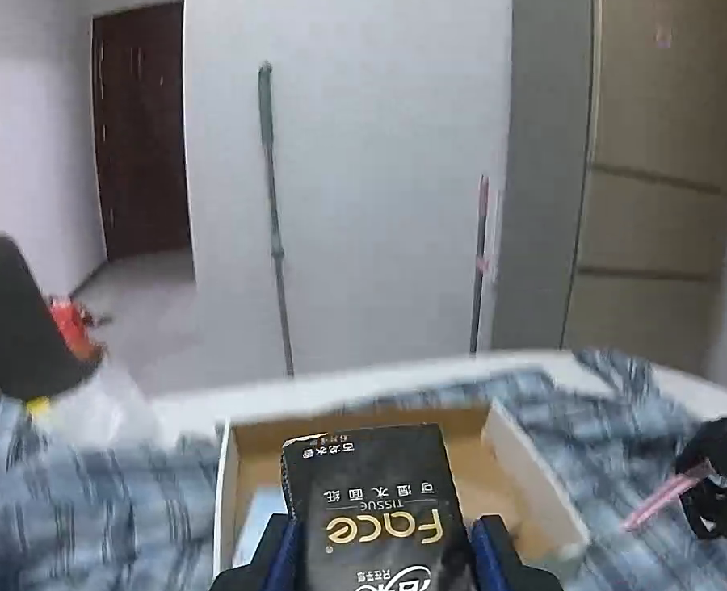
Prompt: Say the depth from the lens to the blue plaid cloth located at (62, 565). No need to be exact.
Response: ~26 cm

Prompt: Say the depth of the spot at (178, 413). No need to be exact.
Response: ~50 cm

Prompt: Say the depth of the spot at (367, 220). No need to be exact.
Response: ~150 cm

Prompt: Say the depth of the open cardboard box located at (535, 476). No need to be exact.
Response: ~35 cm

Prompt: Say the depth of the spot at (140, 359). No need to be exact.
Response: ~230 cm

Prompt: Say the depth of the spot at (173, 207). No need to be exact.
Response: ~387 cm

